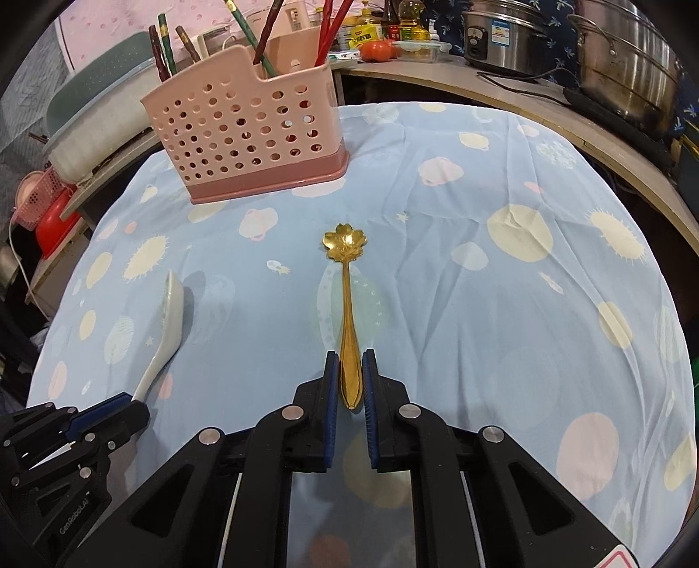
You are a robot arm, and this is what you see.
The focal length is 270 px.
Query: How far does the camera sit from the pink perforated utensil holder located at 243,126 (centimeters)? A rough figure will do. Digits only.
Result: 19
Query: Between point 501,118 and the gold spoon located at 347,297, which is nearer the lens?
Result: gold spoon located at 347,297
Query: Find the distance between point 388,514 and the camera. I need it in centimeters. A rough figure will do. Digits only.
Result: 9
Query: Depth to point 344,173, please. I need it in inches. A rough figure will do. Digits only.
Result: 9
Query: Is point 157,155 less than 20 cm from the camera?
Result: no
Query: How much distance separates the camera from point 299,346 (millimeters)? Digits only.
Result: 144
